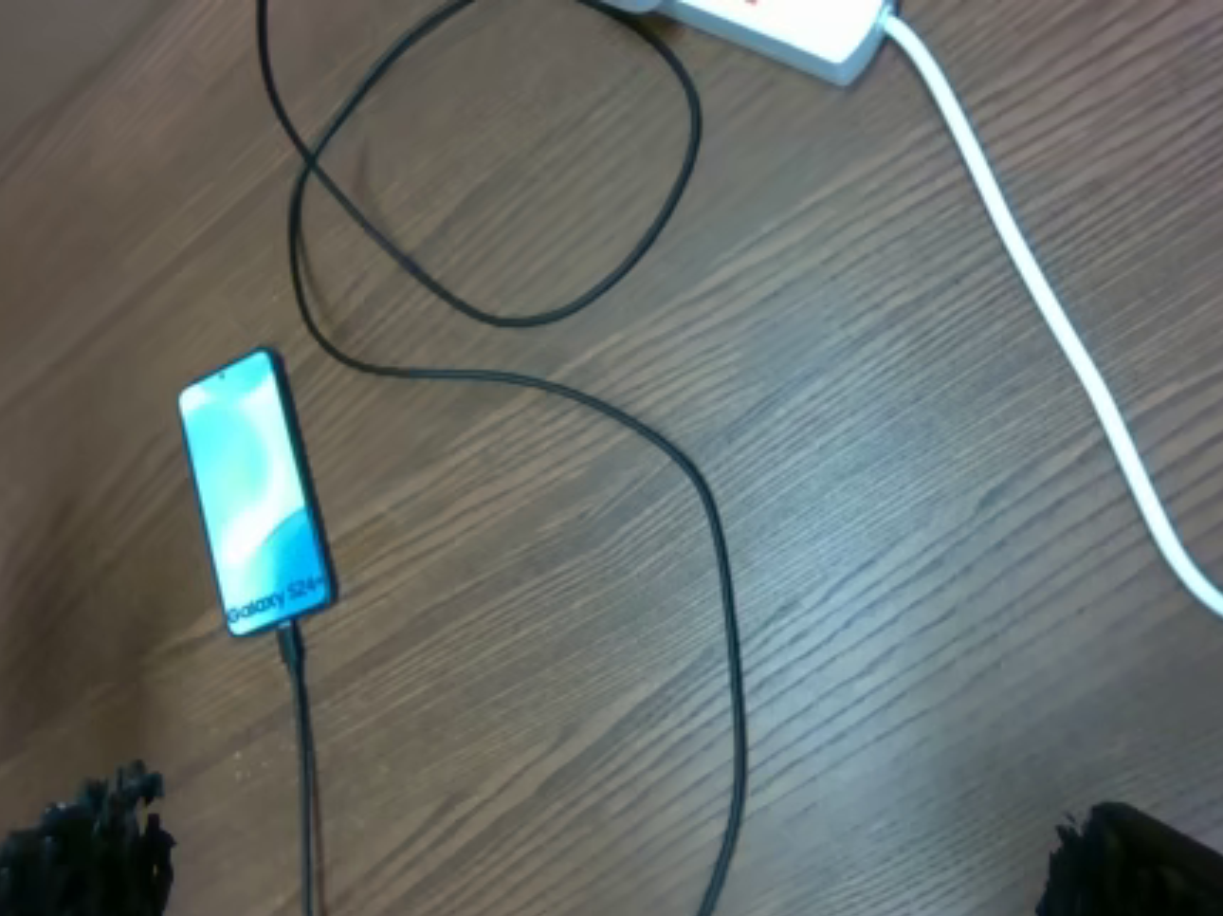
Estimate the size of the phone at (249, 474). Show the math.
Physical size: about 15.8 cm
Opposite edges: (223, 367), (286, 621)
Size in the image = sqrt((286 - 223)^2 + (621 - 367)^2) = 262 px
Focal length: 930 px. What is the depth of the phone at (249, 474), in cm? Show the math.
Depth = focal length * physical size / size in the image = 930 * 15.8 / 262 = 56.1 cm
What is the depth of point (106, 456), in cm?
58.5
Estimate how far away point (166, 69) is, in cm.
59.9
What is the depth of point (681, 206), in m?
0.469
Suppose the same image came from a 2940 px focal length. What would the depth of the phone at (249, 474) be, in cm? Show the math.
Depth = focal length * physical size / size in the image = 2940 * 15.8 / 262 = 177.3 cm
